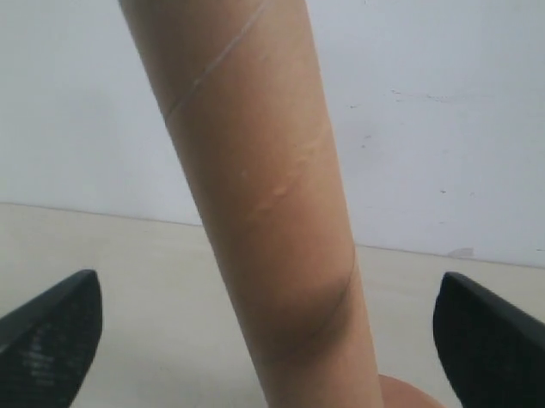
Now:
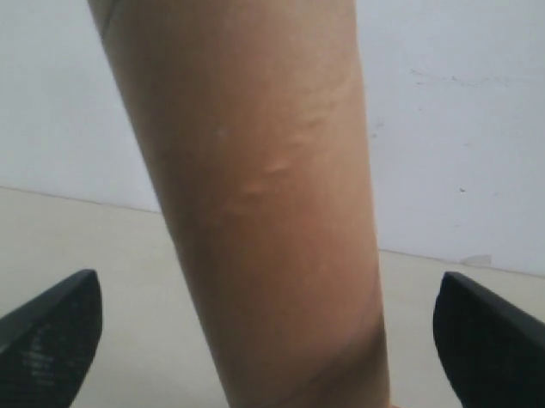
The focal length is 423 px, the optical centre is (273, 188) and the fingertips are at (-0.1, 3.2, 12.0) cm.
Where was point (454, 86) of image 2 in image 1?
[429, 102]
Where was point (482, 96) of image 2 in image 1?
[454, 110]
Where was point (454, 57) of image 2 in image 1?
[427, 77]
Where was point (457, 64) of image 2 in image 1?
[430, 84]
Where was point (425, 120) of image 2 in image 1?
[406, 131]
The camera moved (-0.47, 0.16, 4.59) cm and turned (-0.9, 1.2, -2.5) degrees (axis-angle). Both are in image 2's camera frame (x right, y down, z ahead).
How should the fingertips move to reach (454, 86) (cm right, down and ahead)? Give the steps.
Match in image 1: (429, 102)
Lens distortion: small
With the camera's turn undone = (429, 102) rotated by (0.9, -1.2, 2.5) degrees = (423, 102)
Disparity in x = 423 - 454 = -31 px
Pixels from centre = 423 - 273 = 150 px
Depth = (focal length * move right - pixels from centre * move ahead) / disparity = (423 * (-0.47) - 150 * 4.59) / (-31) = (-198.81 - 688.5) / (-31) = -887.31 / (-31) = 28.6 cm
Right of the camera = (x - centre x) * depth / focal length = (454 - 273) * 28.6 / 423 = 12.2 cm
Down from the camera = (y - centre y) * depth / focal length = (86 - 188) * 28.6 / 423 = -6.9 cm
From the fingertips = (right, down, depth) - fingertips = (12.2, -6.9, 28.6) - (-0.1, 3.2, 12.0) = (12.3, -10.1, 16.6) cm
Between the fingers? no
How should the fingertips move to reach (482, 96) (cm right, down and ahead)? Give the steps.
Match in image 1: (454, 110)
Lens distortion: small
With the camera's turn undone = (454, 110) rotated by (0.9, -1.2, 2.5) degrees = (447, 112)
Disparity in x = 447 - 482 = -35 px
Pixels from centre = 447 - 273 = 174 px
Depth = (focal length * move right - pixels from centre * move ahead) / disparity = (423 * (-0.47) - 174 * 4.59) / (-35) = (-198.81 - 798.66) / (-35) = -997.47 / (-35) = 28.5 cm
Right of the camera ≈ 13.9 cm
Down from the camera ≈ -6.1 cm
From the fingertips = (right, down, depth) - fingertips = (13.9, -6.1, 28.5) - (-0.1, 3.2, 12.0) = (14.0, -9.3, 16.5) cm
Between the fingers? no
